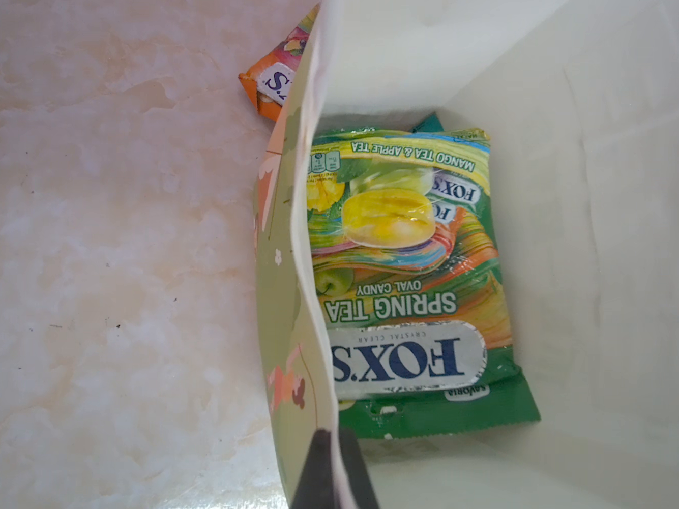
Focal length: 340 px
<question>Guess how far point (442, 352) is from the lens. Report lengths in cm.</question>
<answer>19</answer>
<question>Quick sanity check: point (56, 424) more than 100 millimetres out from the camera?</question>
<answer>Yes.</answer>
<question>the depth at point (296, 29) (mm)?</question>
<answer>325</answer>
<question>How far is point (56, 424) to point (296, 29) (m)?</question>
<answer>0.37</answer>
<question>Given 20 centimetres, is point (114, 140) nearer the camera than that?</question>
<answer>No.</answer>
